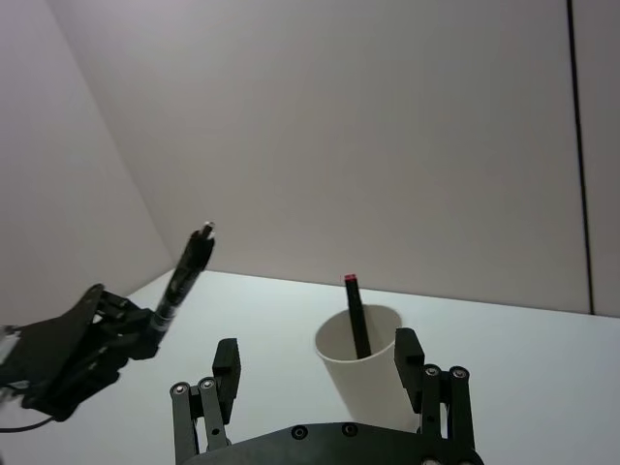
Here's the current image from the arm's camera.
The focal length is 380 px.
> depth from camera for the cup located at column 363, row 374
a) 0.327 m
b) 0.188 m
a
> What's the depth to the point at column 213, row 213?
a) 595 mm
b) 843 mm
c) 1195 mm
b
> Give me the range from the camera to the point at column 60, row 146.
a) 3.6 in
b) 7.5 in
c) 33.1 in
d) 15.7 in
c
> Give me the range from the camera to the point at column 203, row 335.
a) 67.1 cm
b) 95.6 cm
a
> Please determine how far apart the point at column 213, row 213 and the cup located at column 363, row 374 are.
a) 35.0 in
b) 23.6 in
b
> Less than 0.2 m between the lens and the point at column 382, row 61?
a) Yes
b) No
b
